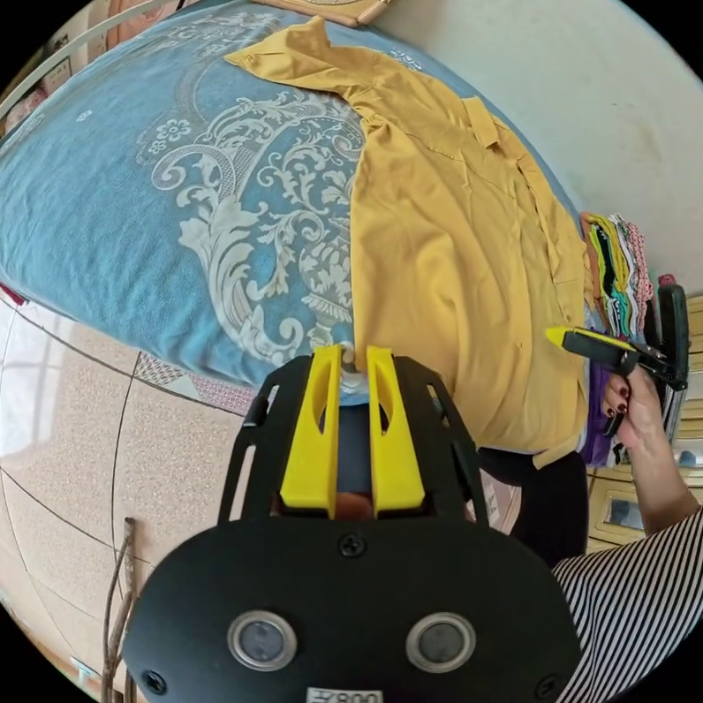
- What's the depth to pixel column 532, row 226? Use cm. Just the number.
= 51.0
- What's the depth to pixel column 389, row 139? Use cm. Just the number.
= 34.0
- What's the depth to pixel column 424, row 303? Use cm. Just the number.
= 30.4
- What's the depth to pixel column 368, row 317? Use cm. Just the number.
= 27.0
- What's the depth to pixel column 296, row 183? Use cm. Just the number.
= 26.6
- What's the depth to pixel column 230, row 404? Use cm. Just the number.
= 85.1
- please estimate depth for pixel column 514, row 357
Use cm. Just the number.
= 38.3
